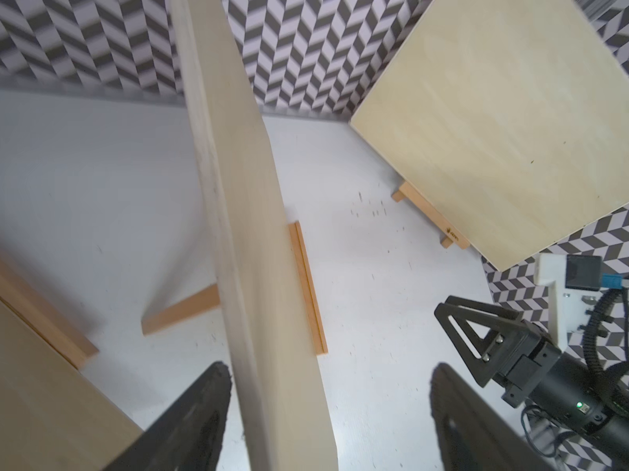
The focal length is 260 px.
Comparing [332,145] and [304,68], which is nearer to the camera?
[304,68]

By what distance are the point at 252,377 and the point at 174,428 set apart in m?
0.021

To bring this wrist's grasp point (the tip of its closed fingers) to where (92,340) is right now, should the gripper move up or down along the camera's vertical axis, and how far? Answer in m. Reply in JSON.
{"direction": "down", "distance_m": 0.069}

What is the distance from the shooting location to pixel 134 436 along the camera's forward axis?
248 millimetres

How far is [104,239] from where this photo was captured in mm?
360

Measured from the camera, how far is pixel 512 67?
412 millimetres

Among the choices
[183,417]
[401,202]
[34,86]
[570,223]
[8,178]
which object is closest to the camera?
[183,417]

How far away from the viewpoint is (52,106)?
15.51 inches

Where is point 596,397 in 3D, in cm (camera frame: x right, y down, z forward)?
(25.1, 13.6, 23.6)

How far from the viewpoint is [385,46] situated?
18.97 inches

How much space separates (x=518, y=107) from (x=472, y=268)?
37.4cm

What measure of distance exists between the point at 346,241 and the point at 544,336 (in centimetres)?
33.7

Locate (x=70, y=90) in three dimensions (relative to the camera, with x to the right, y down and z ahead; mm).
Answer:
(-381, -212, 409)

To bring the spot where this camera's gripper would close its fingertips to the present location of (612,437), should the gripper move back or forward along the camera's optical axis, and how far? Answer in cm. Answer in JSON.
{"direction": "forward", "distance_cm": 12.8}

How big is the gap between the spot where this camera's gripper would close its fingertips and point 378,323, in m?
0.444

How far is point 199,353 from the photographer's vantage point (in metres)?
0.362

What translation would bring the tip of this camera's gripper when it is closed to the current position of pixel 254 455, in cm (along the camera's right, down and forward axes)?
(-1.5, 0.4, -2.2)

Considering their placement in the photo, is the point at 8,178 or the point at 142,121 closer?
the point at 8,178

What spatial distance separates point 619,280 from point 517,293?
0.492 m

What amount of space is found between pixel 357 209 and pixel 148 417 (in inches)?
18.98

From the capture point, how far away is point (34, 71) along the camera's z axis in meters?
0.376

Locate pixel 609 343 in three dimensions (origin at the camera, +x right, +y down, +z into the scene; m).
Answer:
(0.580, 0.198, 0.524)

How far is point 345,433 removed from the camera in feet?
1.348

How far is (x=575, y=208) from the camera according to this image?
1.542 feet

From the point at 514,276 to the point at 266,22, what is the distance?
755 mm

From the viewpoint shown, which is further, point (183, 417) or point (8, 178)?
point (8, 178)

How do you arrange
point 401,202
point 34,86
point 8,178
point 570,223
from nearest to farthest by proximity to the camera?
point 8,178 → point 34,86 → point 570,223 → point 401,202
